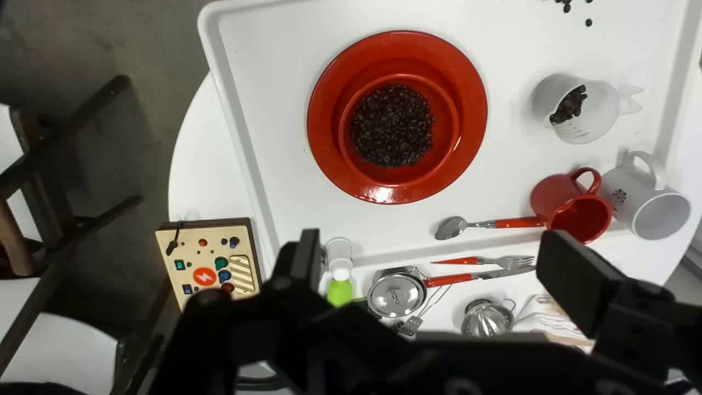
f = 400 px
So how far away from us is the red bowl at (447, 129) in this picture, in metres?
~0.578m.

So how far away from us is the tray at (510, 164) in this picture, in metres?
~0.644m.

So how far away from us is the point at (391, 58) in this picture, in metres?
~0.549m.

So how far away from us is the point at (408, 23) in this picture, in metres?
~0.539m.

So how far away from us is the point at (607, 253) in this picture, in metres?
~0.736m.

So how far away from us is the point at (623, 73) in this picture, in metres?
~0.577m.

